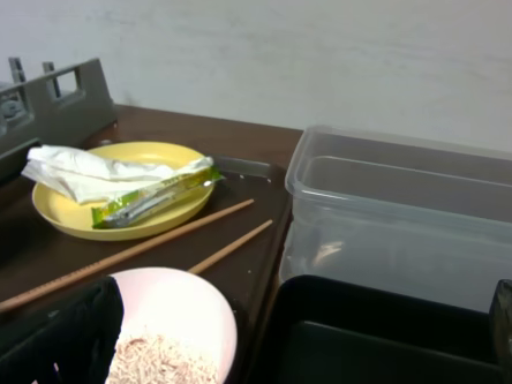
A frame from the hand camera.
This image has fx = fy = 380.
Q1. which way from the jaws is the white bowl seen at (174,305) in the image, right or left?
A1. left

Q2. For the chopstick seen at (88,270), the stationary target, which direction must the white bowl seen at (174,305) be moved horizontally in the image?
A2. left

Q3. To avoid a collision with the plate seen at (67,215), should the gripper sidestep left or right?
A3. right

